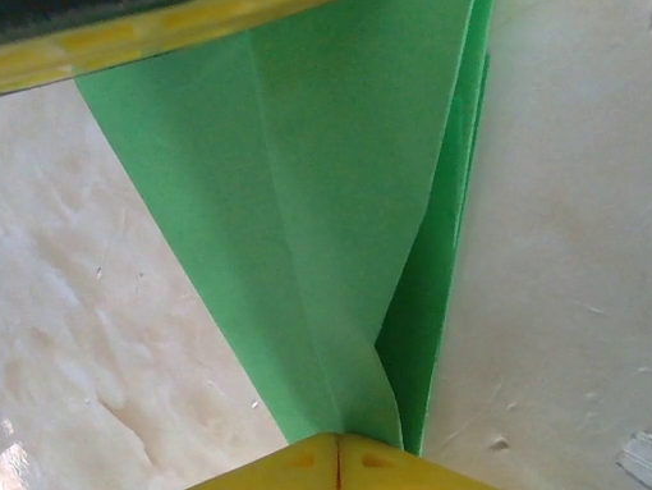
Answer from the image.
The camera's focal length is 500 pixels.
the point at <623, 447> z distance from camera = 6.6 centimetres
Distance (the point at <240, 253>, the point at <536, 105>) = 5.8 centimetres
deeper object, the point at <536, 105> vs the point at <240, 253> = The point at <240, 253>
distance from the point at <440, 78> to the point at <537, 276> = 3.0 centimetres
